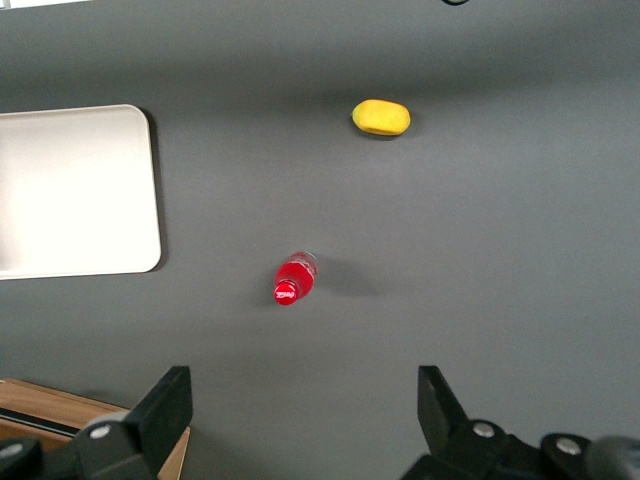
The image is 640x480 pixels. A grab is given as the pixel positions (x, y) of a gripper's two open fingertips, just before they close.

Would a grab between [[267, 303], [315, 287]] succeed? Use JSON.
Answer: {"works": true}

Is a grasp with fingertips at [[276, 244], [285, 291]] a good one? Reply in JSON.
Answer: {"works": false, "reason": "finger_hits_object"}

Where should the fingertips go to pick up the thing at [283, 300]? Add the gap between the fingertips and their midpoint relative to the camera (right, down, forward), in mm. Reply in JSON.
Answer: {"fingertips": [[268, 278], [309, 297]], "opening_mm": 54, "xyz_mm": [-44, 58, 469]}

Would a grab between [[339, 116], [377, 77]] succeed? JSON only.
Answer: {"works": false, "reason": "slips"}

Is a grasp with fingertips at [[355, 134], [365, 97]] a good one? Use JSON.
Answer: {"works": true}

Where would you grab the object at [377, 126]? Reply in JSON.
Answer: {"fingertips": [[376, 141], [384, 98]]}

